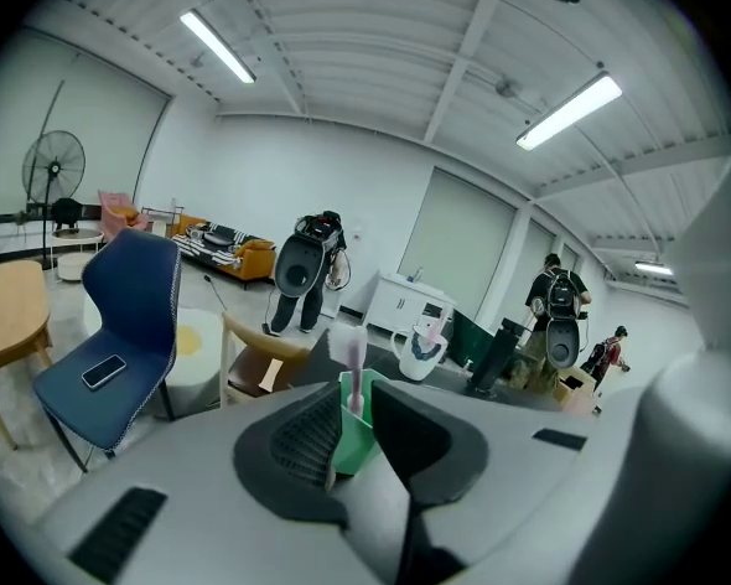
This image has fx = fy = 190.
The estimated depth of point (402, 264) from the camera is 273.1 cm.
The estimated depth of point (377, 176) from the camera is 240.6 cm.
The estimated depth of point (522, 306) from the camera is 278.3 cm.
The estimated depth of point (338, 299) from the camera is 238.8 cm.
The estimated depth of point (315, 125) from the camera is 222.2 cm.
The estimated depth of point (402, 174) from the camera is 239.7 cm.
